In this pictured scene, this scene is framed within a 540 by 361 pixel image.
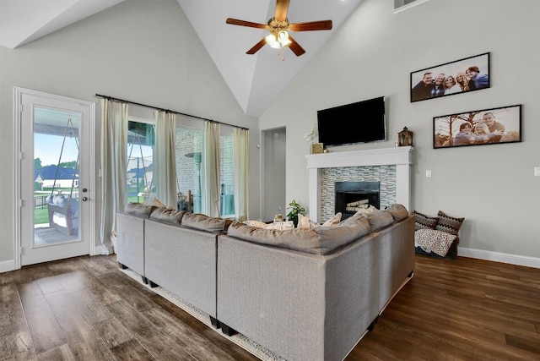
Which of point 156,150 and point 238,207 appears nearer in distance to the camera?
point 156,150

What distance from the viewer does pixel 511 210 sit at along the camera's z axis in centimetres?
349

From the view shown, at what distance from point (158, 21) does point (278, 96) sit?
293 cm

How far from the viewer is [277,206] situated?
729 centimetres

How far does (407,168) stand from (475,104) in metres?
1.28

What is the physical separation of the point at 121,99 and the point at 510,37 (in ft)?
19.2

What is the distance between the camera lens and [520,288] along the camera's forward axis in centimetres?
264

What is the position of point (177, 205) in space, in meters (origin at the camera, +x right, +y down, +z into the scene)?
(-1.81, 0.48, 4.93)

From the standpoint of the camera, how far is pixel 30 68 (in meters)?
3.31

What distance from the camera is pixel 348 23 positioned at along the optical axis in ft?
16.8

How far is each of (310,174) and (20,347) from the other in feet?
15.6

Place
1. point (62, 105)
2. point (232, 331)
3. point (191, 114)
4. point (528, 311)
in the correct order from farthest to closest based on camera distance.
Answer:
point (191, 114), point (62, 105), point (528, 311), point (232, 331)

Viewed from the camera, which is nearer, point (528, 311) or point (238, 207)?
point (528, 311)

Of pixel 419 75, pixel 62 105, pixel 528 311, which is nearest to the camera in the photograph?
pixel 528 311

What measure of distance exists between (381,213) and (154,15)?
5077 millimetres

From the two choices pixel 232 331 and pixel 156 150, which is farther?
pixel 156 150

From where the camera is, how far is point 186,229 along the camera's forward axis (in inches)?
83.2

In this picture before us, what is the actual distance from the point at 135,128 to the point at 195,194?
1711 mm

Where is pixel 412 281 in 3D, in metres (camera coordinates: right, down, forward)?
(1.61, 1.14, 2.85)

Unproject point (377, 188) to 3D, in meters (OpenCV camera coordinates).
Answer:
(2.03, 0.16, 4.74)

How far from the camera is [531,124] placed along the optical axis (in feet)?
11.0

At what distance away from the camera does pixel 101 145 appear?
389 centimetres

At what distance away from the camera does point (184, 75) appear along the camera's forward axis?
16.7 ft
